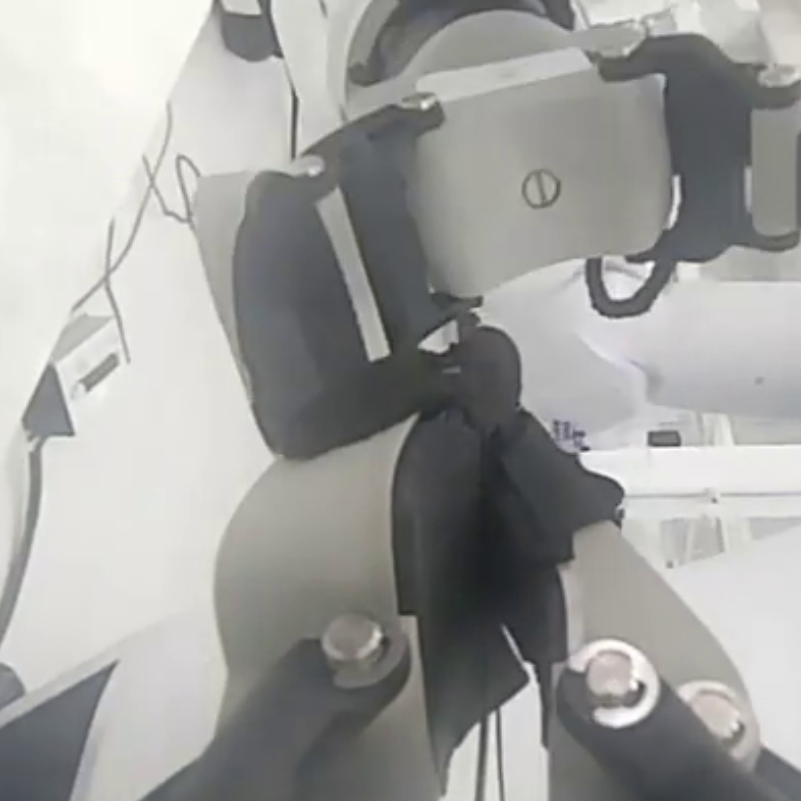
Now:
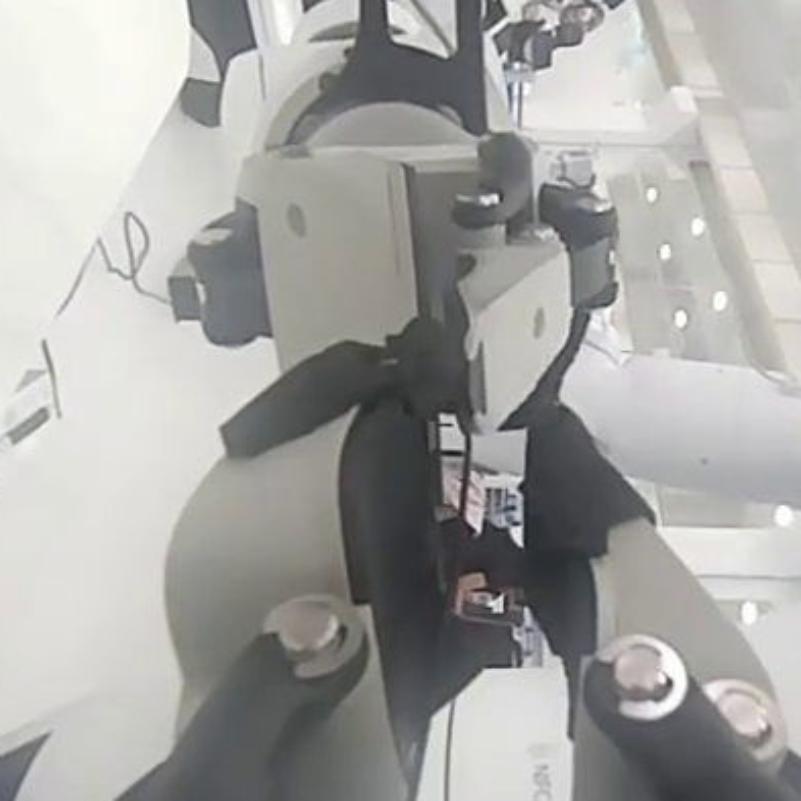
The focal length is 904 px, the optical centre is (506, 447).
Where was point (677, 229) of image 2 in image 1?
hidden
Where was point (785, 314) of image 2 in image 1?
out of view
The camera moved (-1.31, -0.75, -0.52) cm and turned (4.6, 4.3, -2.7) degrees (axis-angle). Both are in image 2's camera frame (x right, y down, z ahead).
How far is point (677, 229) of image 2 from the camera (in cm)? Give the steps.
Match in image 1: hidden, so can't triangulate
Estimated depth ≈ 615.4 cm
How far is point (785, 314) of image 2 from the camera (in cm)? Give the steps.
Match in image 1: out of view, so can't triangulate
Estimated depth ≈ 569.0 cm
